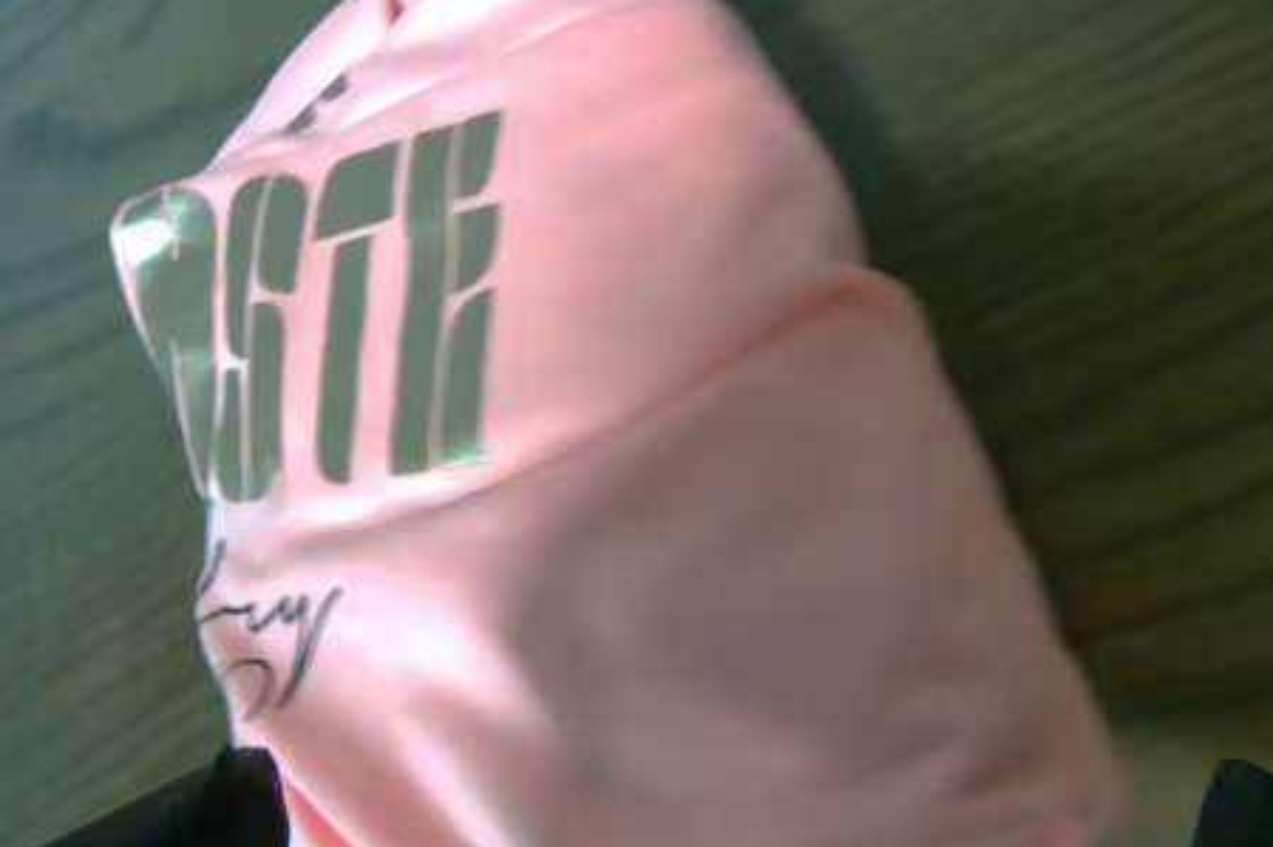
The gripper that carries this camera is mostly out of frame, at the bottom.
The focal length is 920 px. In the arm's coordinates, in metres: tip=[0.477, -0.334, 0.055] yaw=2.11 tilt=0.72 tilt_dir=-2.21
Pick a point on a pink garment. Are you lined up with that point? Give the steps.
Pink garment: pixel (645, 672)
Where the gripper would land, going straight down: (789, 811)
Offset right in the picture ≈ -0.020 m
Offset up in the picture ≈ 0.018 m
Picture right, in the arm's axes = (cos(yaw), sin(yaw)) = (cos(2.11), sin(2.11)) = (-0.513, 0.858)
Picture up, in the arm's axes = (-sin(yaw), cos(yaw)) = (-0.858, -0.513)
Move = offset right × picture right + offset up × picture up = -0.020 × (-0.513, 0.858) + 0.018 × (-0.858, -0.513) = (-0.005, -0.026) m
Goal = tip + move = (0.477, -0.334) + (-0.005, -0.026) = (0.472, -0.360) m
Distance to move = √((-0.005)² + (-0.026)²) = 0.026 m
Lined up (within 0.02 m)? 0.026 ≥ 0.02, so no
